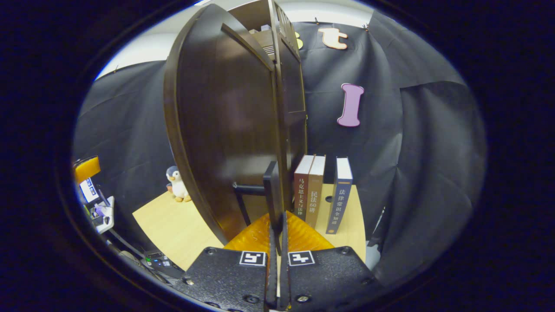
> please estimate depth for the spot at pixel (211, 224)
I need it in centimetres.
It's about 11.5 cm away.
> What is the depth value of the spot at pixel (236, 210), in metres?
I'd estimate 0.153 m.
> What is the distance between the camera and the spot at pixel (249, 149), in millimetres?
The camera is 194 mm from the spot at pixel (249, 149).
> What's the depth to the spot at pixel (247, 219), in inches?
About 6.7 in from the camera.
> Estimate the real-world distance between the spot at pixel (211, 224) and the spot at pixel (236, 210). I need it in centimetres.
Estimated: 4.2 cm.
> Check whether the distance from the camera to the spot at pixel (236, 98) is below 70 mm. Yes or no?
No.
